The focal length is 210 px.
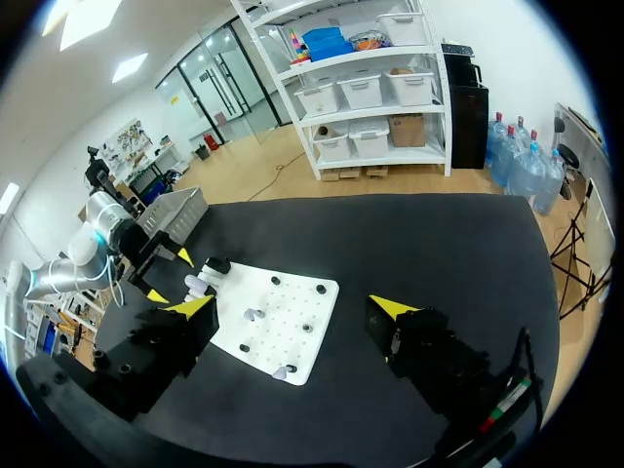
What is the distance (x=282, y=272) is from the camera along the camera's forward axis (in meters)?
0.343

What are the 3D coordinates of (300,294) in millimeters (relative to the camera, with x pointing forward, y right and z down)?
(297, 2, 101)

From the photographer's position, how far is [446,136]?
3.581 ft

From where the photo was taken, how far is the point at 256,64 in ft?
8.470

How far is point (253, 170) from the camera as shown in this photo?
2569 mm

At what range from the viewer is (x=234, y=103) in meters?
3.367

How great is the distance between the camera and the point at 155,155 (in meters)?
3.538

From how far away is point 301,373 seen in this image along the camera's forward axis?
0.699 feet

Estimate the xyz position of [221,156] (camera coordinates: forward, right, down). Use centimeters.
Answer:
(355.8, -147.2, -134.6)

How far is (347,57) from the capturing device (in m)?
0.914

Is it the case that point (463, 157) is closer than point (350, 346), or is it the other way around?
point (350, 346)

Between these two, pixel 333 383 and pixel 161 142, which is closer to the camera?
pixel 333 383

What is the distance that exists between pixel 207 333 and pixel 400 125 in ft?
5.530

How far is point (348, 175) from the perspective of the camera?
5.532 feet

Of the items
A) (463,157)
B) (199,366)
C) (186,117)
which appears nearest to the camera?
(199,366)

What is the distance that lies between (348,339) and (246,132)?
4.363 metres

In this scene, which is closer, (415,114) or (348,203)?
(348,203)

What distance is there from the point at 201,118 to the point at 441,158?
179.28 inches

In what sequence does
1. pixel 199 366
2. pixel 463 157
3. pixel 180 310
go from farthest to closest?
pixel 463 157 > pixel 199 366 > pixel 180 310

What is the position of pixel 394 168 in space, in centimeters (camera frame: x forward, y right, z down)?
(158.1, 80.9, -50.6)

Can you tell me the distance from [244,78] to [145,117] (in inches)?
99.86

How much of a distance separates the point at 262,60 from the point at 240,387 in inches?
148.77

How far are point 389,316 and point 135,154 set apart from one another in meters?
4.874
